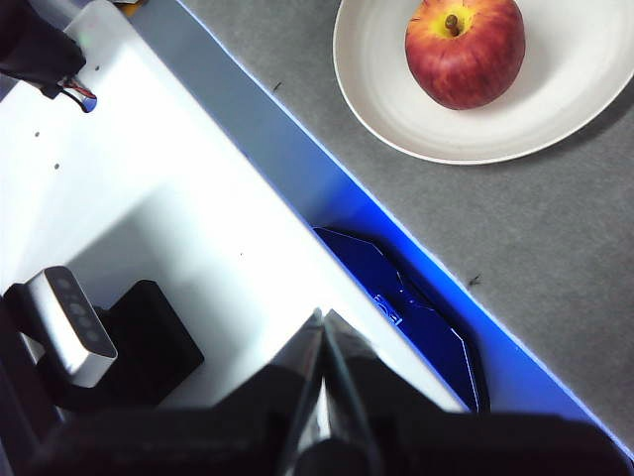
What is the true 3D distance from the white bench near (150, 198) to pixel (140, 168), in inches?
Roughly 1.3 in
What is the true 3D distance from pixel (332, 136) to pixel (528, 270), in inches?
Roughly 6.6 in
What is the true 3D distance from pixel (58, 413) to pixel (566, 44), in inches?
Roughly 15.5 in
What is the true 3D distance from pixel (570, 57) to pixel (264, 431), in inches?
Roughly 12.6 in
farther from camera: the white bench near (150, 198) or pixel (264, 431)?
The white bench near (150, 198)
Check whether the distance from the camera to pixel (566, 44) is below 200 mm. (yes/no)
No
